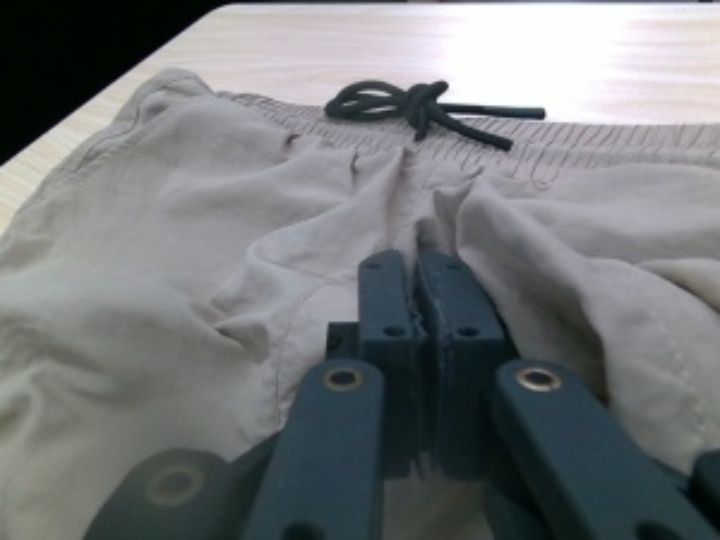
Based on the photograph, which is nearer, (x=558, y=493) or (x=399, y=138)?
(x=558, y=493)

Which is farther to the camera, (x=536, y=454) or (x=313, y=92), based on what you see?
(x=313, y=92)

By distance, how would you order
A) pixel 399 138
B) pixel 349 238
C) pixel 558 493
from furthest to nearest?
pixel 399 138 → pixel 349 238 → pixel 558 493

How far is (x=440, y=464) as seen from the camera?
8.1 centimetres

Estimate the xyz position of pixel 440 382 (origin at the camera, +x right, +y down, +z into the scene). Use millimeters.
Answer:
(12, 17, 80)

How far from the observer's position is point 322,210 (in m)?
0.25

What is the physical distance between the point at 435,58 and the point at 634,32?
0.396 ft

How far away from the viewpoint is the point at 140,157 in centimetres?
31.2

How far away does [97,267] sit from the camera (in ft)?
0.93

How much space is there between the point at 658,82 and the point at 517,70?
0.08 metres

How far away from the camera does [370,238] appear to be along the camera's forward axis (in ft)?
0.74

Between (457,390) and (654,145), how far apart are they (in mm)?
214

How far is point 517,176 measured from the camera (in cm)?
23.9

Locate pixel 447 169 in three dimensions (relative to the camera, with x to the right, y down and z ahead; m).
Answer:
(0.043, -0.049, 0.254)

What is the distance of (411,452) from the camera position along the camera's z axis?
8.1 cm

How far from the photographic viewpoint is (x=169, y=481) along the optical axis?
0.06 metres

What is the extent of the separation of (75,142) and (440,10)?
1.007ft

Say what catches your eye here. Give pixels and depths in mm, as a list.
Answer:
- drawstring (421, 104): 287 mm
